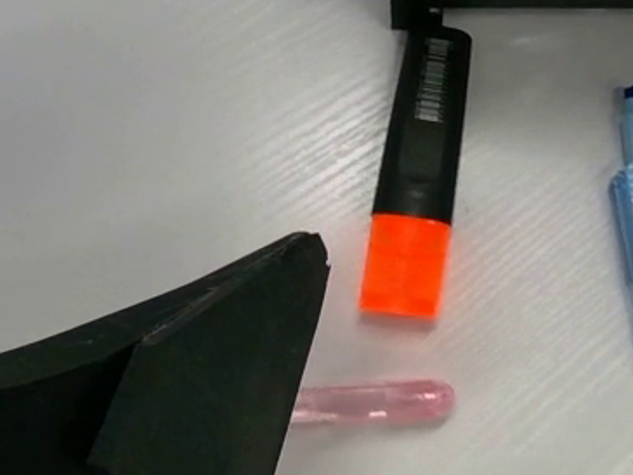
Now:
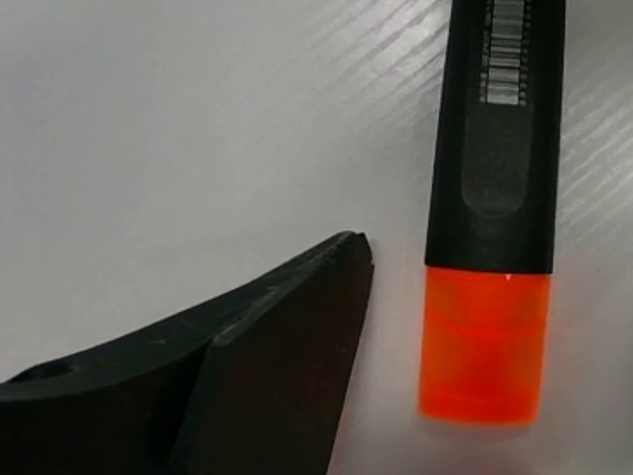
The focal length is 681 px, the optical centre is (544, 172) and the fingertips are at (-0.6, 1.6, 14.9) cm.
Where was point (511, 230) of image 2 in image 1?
[428, 193]
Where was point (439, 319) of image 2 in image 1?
[378, 246]
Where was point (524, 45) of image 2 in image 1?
[443, 89]
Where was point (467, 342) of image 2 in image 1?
[396, 262]
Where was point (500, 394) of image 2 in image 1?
[414, 296]
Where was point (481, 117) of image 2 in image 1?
[414, 126]
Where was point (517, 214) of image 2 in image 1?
[433, 184]
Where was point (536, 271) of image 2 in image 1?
[442, 220]
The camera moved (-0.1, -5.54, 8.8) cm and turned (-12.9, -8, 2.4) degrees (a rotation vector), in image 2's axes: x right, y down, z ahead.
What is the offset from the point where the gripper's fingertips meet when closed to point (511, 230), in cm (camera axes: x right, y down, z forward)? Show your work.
Match in image 1: (428, 193)
Lens distortion: small
With the camera's turn undone = (428, 193) rotated by (12.9, 8, -2.4) degrees = (521, 41)
Shift in y = 41 - 230 = -189 px
Pixels from centre = 41 - 172 = -131 px
Depth = (focal length × move down - pixels from centre × move ahead) / shift = (681 × (-5.54) - (-131) × 8.8) / (-189) = (-3772.74 - (-1152.8)) / (-189) = -2619.94 / (-189) = 13.9 cm
Right of the camera = (x - centre x) × depth / focal length = (511 - 544) × 13.9 / 681 = -0.7 cm
Down from the camera = (y - centre y) × depth / focal length = (230 - 172) × 13.9 / 681 = 1.2 cm
Offset = (right, down, depth) - fingertips = (-0.7, 1.2, 13.9) - (-0.6, 1.6, 14.9) = (-0.1, -0.4, -1.0) cm
Would closing now pinch that exact spot? maybe
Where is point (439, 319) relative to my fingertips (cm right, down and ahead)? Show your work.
Match in image 1: (378, 246)
Lens distortion: small
With the camera's turn undone = (378, 246) rotated by (12.9, 8, -2.4) degrees = (476, 97)
Shift in y = 97 - 319 = -222 px
Pixels from centre = 97 - 172 = -75 px
Depth = (focal length × move down - pixels from centre × move ahead) / shift = (681 × (-5.54) - (-75) × 8.8) / (-222) = (-3772.74 - (-660)) / (-222) = -3112.74 / (-222) = 14.0 cm
Right of the camera = (x - centre x) × depth / focal length = (439 - 544) × 14.0 / 681 = -2.2 cm
Down from the camera = (y - centre y) × depth / focal length = (319 - 172) × 14.0 / 681 = 3.0 cm
Offset = (right, down, depth) - fingertips = (-2.2, 3.0, 14.0) - (-0.6, 1.6, 14.9) = (-1.6, 1.4, -0.9) cm
Would closing now pinch that exact spot? yes
